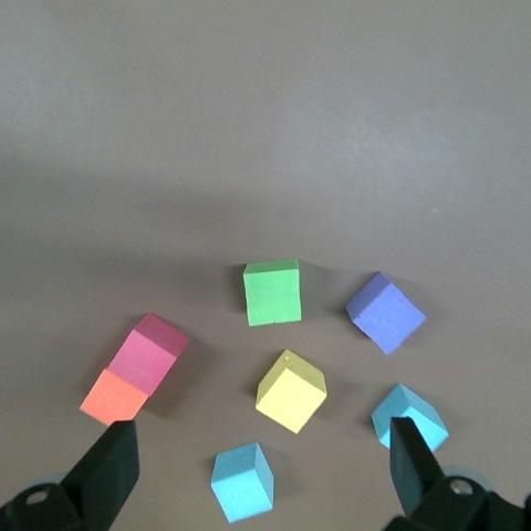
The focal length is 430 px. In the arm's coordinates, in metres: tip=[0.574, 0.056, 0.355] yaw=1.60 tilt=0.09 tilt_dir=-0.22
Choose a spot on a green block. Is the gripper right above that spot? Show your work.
Green block: at (272, 282)
Where the gripper would land: (288, 256)
Gap right in the picture ≈ -0.016 m
Gap up in the picture ≈ -0.019 m
Picture right, in the arm's axes = (cos(yaw), sin(yaw)) = (cos(1.60), sin(1.60)) = (-0.029, 1.000)
Picture up, in the arm's axes = (-sin(yaw), cos(yaw)) = (-1.000, -0.029)
Move = gap right × picture right + gap up × picture up = -0.016 × (-0.029, 1.000) + (-0.019) × (-1.000, -0.029) = (0.019, -0.015) m
Target = tip + move = (0.574, 0.056) + (0.019, -0.015) = (0.593, 0.041) m
Distance to move = √(0.019² + (-0.015)²) = 0.024 m
Lined up (within 0.02 m)? 0.024 ≥ 0.02, so no
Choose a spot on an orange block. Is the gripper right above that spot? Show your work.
Orange block: at (112, 401)
Where the gripper would land: (288, 256)
Gap right in the picture ≈ -0.205 m
Gap up in the picture ≈ -0.158 m
Picture right, in the arm's axes = (cos(yaw), sin(yaw)) = (cos(1.60), sin(1.60)) = (-0.029, 1.000)
Picture up, in the arm's axes = (-sin(yaw), cos(yaw)) = (-1.000, -0.029)
Move = gap right × picture right + gap up × picture up = -0.205 × (-0.029, 1.000) + (-0.158) × (-1.000, -0.029) = (0.164, -0.200) m
Target = tip + move = (0.574, 0.056) + (0.164, -0.200) = (0.738, -0.144) m
Distance to move = √(0.164² + (-0.200)²) = 0.259 m
Lined up (within 0.02 m)? 0.259 ≥ 0.02, so no
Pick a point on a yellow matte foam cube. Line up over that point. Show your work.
Yellow matte foam cube: at (292, 389)
Where the gripper would land: (288, 256)
Gap right in the picture ≈ 0.004 m
Gap up in the picture ≈ -0.145 m
Picture right, in the arm's axes = (cos(yaw), sin(yaw)) = (cos(1.60), sin(1.60)) = (-0.029, 1.000)
Picture up, in the arm's axes = (-sin(yaw), cos(yaw)) = (-1.000, -0.029)
Move = gap right × picture right + gap up × picture up = 0.004 × (-0.029, 1.000) + (-0.145) × (-1.000, -0.029) = (0.145, 0.008) m
Target = tip + move = (0.574, 0.056) + (0.145, 0.008) = (0.719, 0.064) m
Distance to move = √(0.145² + 0.008²) = 0.145 m
Lined up already (within 0.02 m)? 0.145 ≥ 0.02, so no
